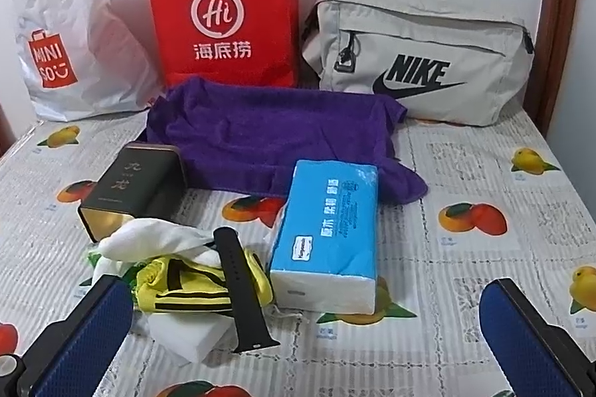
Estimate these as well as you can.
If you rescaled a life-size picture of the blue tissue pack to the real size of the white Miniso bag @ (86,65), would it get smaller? no
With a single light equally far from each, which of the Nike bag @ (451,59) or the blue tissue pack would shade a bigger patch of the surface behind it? the Nike bag
